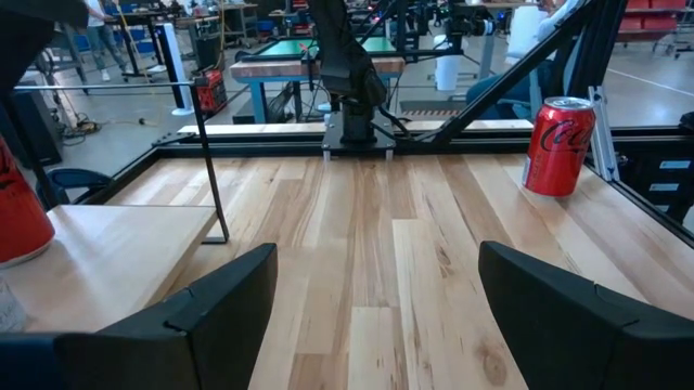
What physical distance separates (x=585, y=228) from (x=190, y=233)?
0.443 m

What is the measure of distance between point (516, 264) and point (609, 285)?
0.327m

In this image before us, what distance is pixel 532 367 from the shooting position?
8.2cm

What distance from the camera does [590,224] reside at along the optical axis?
0.416 metres

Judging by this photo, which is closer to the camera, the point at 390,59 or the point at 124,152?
the point at 390,59

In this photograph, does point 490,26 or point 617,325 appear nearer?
point 617,325

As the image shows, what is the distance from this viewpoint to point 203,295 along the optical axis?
70 mm

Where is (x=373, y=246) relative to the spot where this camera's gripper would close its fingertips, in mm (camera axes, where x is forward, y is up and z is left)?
(284, -35, -17)

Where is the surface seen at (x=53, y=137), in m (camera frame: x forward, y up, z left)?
(2.910, 0.514, 2.479)

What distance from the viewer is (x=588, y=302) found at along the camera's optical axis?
0.218 feet

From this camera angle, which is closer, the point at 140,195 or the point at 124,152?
the point at 140,195

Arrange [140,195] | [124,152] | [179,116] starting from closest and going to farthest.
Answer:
[140,195], [124,152], [179,116]

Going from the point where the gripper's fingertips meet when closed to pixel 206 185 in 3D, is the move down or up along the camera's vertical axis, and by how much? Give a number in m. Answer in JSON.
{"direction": "up", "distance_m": 0.038}

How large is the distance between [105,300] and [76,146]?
11.711 ft

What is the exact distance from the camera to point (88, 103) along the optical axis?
13.592 ft

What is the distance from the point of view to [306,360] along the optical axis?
0.273m

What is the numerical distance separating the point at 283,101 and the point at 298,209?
194.3cm

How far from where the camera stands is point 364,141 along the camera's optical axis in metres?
0.607

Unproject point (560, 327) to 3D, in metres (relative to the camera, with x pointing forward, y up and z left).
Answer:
(0.072, -0.027, -0.044)

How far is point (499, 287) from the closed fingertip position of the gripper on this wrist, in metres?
0.034

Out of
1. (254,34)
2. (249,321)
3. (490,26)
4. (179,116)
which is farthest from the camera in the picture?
(254,34)

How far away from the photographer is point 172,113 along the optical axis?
3.744m

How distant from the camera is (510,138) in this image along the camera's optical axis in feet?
2.080

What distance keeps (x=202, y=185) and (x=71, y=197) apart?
6.85 inches

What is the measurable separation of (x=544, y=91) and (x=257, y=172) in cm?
198.3

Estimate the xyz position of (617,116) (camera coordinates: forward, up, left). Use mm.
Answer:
(2880, 680, -2221)

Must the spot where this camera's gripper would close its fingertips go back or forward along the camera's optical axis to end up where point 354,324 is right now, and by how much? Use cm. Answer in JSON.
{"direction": "forward", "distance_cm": 19.1}
